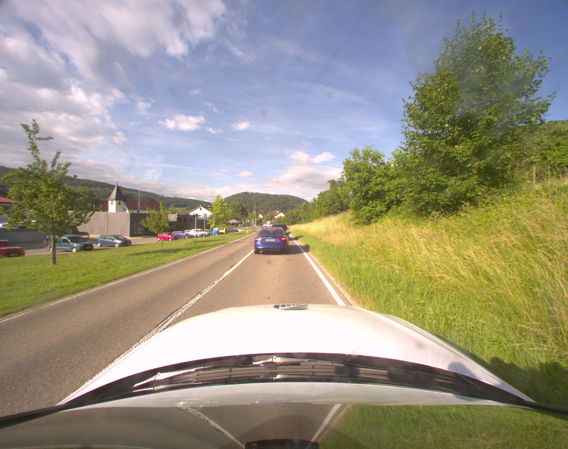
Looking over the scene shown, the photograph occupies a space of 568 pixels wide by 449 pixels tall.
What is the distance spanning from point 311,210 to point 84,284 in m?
41.5

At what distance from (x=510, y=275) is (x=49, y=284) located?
11877 millimetres

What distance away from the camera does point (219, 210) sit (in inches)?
1547

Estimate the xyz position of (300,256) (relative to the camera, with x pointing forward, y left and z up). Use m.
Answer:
(10.11, -0.62, -1.56)

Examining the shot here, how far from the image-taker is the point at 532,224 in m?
5.18

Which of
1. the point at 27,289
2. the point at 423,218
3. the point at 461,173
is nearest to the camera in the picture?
the point at 27,289

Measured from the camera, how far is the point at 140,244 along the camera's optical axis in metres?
29.9

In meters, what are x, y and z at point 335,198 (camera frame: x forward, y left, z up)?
(45.90, -10.20, 5.38)

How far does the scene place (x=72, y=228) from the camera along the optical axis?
474 inches

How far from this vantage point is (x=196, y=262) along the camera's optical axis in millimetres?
8879

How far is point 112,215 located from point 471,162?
184 feet

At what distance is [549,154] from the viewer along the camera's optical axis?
16284 millimetres

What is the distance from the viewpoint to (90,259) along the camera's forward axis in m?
13.4

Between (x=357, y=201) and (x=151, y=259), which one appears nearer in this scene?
(x=151, y=259)

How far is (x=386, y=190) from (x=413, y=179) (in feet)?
17.5

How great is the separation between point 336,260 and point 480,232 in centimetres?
437

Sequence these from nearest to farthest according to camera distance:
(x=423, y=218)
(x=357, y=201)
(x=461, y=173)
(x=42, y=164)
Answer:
(x=461, y=173), (x=423, y=218), (x=42, y=164), (x=357, y=201)

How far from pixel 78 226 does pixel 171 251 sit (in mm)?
5063

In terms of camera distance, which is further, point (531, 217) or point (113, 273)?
point (113, 273)

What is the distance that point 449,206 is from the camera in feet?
31.9

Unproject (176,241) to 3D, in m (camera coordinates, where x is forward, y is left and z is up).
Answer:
(33.67, 17.64, -2.81)

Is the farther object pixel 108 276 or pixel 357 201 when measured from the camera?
pixel 357 201

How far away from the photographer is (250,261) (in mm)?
8986
